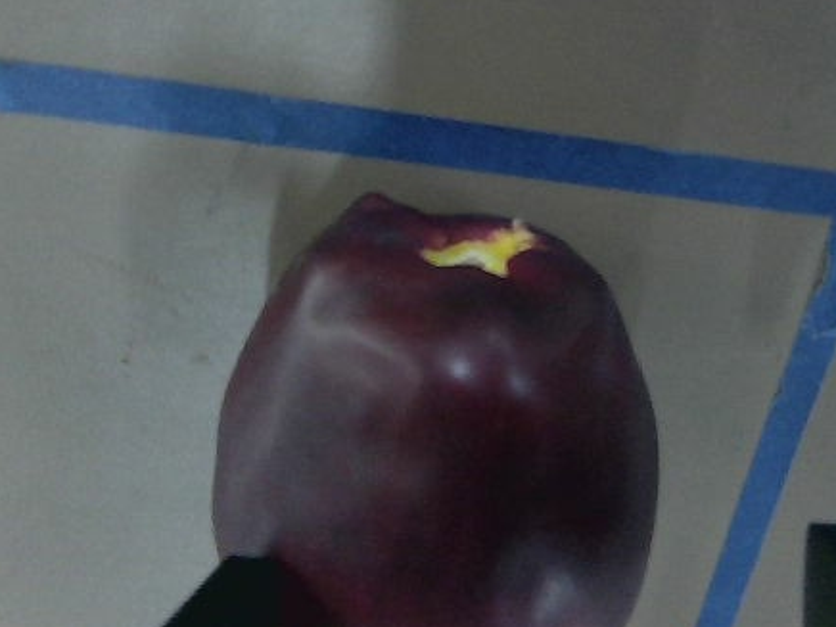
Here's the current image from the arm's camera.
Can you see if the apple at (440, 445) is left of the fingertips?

Yes

